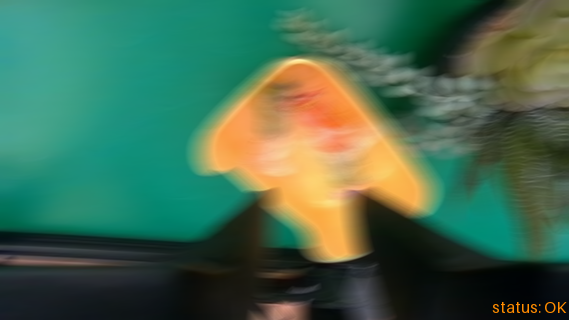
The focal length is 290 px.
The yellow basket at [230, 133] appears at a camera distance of 20.7cm.
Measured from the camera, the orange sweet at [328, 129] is 22.0cm away.
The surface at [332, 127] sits 21.9cm from the camera.
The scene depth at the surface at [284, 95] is 20.1cm.
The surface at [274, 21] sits 19.6cm from the camera.
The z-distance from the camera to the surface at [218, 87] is 21.8cm.
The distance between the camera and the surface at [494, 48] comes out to 14.7cm.
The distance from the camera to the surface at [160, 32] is 19.7cm.
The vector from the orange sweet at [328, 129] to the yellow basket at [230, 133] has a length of 7.4cm.
